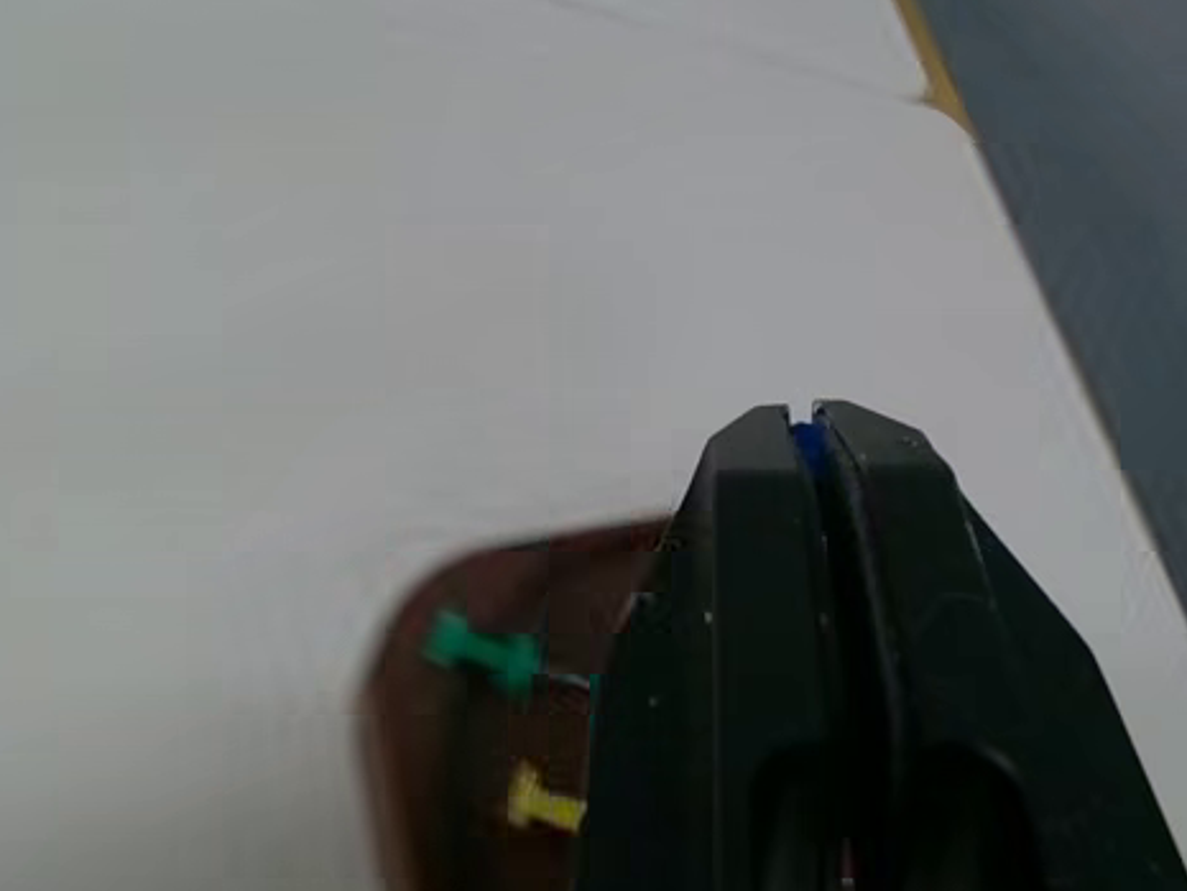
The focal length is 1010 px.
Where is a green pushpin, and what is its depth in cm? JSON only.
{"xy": [481, 649], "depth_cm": 14.2}
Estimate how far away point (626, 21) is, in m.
0.281
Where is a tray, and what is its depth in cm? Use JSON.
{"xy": [447, 756], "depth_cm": 13.4}
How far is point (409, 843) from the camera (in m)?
0.129
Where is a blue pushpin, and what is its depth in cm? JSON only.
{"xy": [802, 432], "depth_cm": 8.7}
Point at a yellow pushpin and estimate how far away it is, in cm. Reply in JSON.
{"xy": [539, 800], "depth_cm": 13.7}
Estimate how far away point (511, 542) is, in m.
0.161
